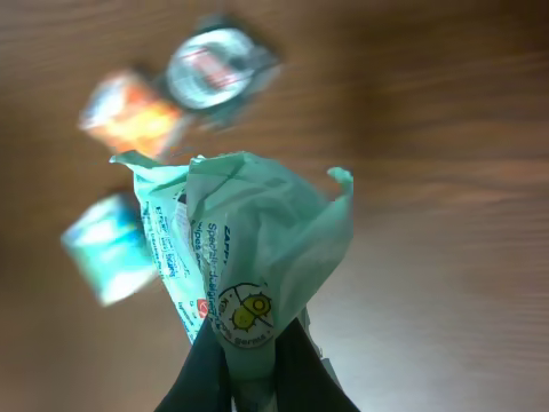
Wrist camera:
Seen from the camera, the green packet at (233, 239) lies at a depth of 71 mm.
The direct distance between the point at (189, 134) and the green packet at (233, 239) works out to 247 mm.
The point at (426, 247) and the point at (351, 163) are 75 mm apart.
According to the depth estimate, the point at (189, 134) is 301 mm from the camera.
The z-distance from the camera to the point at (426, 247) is 256 mm.
